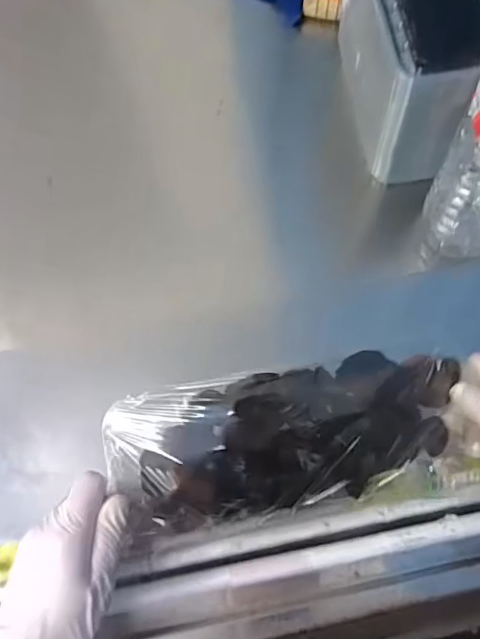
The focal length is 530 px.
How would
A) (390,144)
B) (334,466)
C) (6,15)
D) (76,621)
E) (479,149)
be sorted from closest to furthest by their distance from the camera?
(76,621)
(334,466)
(479,149)
(390,144)
(6,15)

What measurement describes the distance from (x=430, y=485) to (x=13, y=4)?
92.2 cm

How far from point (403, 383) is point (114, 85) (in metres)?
0.889

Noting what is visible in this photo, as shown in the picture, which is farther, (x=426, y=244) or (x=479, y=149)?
(x=426, y=244)

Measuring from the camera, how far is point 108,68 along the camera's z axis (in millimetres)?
1011

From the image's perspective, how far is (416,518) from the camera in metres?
0.385

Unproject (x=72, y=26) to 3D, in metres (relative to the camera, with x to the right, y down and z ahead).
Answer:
(-0.267, -0.465, 0.958)

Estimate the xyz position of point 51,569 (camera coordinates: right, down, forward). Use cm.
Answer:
(-11.0, 14.8, 30.2)

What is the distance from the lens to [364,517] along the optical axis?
1.246ft

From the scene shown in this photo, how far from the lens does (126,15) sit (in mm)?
972

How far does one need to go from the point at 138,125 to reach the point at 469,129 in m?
0.713

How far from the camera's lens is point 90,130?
1.049 meters

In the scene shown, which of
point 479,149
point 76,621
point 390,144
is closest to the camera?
point 76,621

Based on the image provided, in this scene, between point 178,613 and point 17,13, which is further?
point 17,13

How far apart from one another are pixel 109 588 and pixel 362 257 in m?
0.575

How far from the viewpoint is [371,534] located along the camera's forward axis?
38.3cm

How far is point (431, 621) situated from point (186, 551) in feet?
0.665

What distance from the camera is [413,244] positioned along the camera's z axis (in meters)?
0.711

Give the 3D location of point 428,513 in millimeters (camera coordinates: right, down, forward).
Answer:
(146, 151, 382)

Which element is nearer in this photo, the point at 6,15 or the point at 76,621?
the point at 76,621

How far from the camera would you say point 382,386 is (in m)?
0.338

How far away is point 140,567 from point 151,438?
0.108 m

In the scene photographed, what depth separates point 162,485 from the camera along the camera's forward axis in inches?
13.09
